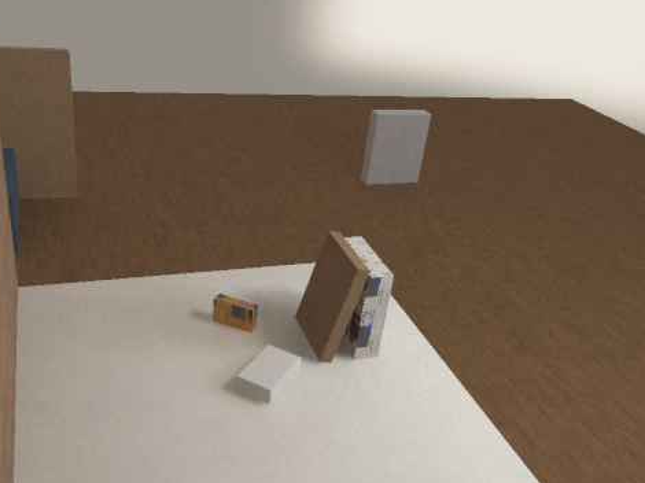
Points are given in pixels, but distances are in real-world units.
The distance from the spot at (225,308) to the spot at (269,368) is 6.5 inches.
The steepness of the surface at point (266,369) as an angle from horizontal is 0 degrees.
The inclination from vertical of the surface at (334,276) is 14 degrees.
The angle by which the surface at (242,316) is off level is 89 degrees.
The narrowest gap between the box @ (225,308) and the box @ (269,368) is 2.7 inches.
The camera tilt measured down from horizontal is 28 degrees.
